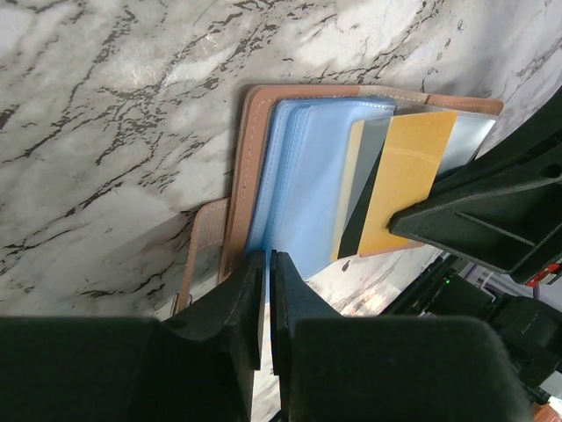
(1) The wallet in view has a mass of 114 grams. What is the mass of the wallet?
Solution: The mass of the wallet is 114 grams.
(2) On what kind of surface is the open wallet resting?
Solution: The open wallet is resting on a marble-patterned surface.
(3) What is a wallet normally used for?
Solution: A wallet is normally used for carrying cards and money.
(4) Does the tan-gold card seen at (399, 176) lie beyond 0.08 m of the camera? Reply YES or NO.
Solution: YES
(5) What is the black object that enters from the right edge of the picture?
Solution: A black gripper jaw.
